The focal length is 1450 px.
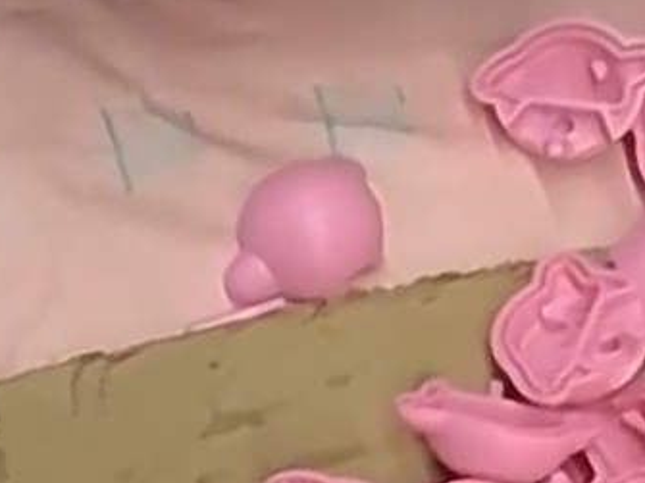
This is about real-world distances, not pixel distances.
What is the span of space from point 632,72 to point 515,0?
0.035 m

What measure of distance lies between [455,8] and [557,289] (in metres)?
0.073

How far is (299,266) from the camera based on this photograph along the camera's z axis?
0.929ft

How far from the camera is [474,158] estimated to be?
12.08 inches

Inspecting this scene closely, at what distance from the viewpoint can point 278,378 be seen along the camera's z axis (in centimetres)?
27.8

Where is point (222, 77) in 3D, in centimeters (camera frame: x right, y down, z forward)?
(-2.1, -3.4, 30.8)

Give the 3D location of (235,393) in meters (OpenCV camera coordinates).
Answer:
(-0.017, 0.029, 0.276)

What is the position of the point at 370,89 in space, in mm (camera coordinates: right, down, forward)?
(10, -32, 311)

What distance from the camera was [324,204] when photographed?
28.4 centimetres

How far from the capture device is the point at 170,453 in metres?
0.272

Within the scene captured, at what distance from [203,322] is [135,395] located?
0.067 ft

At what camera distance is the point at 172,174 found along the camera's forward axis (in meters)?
0.297

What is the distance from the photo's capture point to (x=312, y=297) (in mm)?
283

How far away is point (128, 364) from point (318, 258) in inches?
1.66

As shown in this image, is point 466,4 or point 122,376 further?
point 466,4

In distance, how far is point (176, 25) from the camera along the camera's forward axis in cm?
30.9

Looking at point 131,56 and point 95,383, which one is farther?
point 131,56

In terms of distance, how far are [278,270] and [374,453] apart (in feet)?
0.132

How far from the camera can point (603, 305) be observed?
274mm

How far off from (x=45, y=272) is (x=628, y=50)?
0.124 meters
